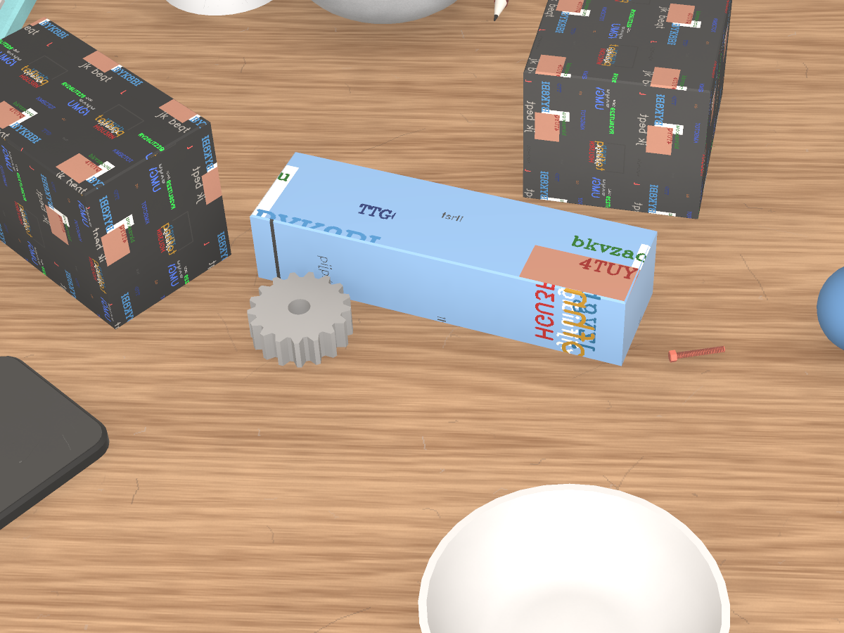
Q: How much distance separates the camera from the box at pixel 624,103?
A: Looks like 75.3 cm.
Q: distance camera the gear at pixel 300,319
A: 73.0 cm or so.
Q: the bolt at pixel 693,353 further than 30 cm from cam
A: Yes.
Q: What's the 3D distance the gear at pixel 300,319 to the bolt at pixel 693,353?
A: Close to 17.1 cm.
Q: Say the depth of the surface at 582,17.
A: 78.3 cm or so.
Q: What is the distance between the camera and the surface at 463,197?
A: The camera is 74.8 cm from the surface at 463,197.
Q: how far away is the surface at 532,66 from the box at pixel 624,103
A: Looks like 4.5 cm.
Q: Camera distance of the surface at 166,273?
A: It's roughly 75.7 cm from the lens.
